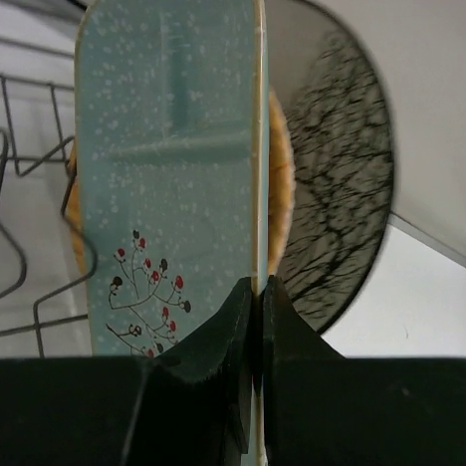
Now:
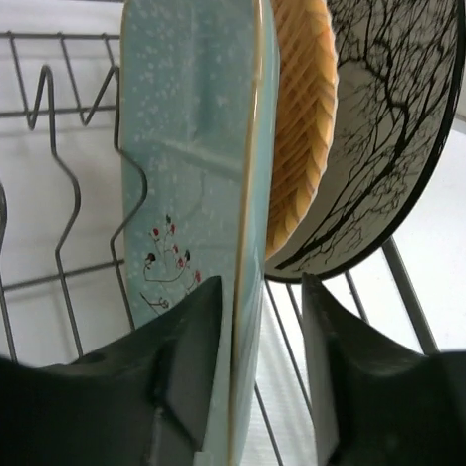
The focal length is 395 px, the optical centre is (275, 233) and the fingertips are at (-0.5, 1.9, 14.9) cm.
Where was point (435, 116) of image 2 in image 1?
[364, 252]
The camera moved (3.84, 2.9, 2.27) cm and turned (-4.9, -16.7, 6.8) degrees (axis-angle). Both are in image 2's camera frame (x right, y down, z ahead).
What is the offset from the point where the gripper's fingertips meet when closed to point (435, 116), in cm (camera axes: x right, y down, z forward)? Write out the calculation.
Same point in image 1: (364, 252)
Lens distortion: small
Without the rotation = (364, 252) rotated by (4.9, 16.7, -6.8) degrees = (497, 199)
Parallax in y = 199 - 116 = 83 px
Pixels from centre = 199 - 233 = -34 px
Depth = (focal length × move down - pixels from centre × move ahead) / parallax = (395 × 2.9 - (-34) × 2.27) / 83 = (1145.5 - (-77.18)) / 83 = 1222.68 / 83 = 14.7 cm
Right of the camera = (x - centre x) × depth / focal length = (435 - 275) × 14.7 / 395 = 6.0 cm
Down from the camera = (y - centre y) × depth / focal length = (116 - 233) × 14.7 / 395 = -4.4 cm
Offset = (right, down, depth) - fingertips = (6.0, -4.4, 14.7) - (-0.5, 1.9, 14.9) = (6.5, -6.3, -0.2) cm
Is that point where the fingertips would close? no
